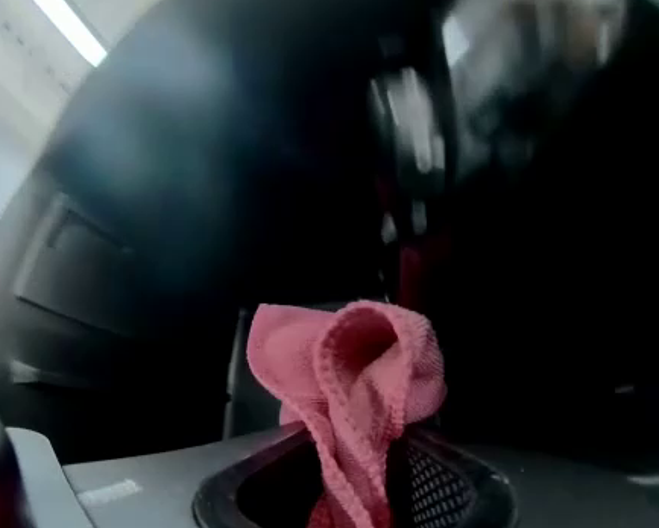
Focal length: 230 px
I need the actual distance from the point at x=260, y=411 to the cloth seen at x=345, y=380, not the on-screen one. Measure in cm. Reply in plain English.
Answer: The point at x=260, y=411 and the cloth seen at x=345, y=380 are 27.4 centimetres apart.
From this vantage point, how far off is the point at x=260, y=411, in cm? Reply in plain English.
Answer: The camera is separated from the point at x=260, y=411 by 26.6 centimetres.
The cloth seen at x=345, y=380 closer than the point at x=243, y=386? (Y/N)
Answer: Y
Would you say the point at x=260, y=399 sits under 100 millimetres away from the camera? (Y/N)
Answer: N
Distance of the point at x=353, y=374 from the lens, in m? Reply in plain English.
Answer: The estimated depth of the point at x=353, y=374 from the camera is 0.070 metres.
